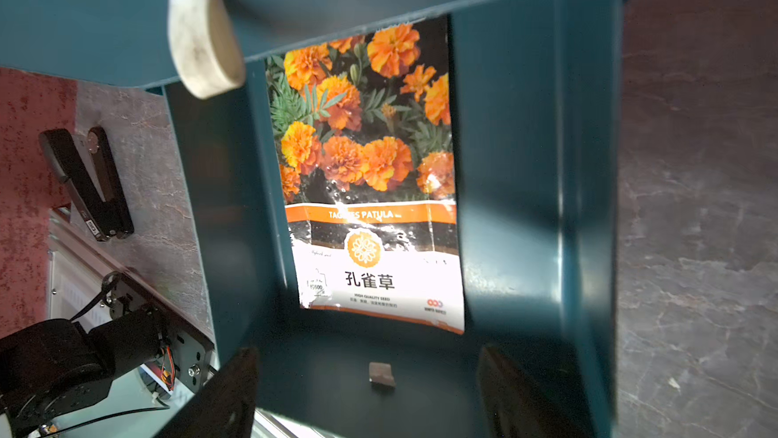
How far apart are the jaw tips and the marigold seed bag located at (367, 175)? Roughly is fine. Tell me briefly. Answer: Around 10 cm to the marigold seed bag located at (367, 175).
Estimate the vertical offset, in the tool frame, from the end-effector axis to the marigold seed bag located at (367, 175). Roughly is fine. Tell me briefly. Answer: Move 2 cm up.
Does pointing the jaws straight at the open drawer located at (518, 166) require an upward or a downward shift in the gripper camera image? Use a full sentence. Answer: It has to go up to point at the open drawer located at (518, 166).
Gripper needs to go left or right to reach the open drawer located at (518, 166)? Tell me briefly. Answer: The open drawer located at (518, 166)? right.
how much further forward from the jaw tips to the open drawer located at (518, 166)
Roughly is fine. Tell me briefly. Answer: 7 cm more.
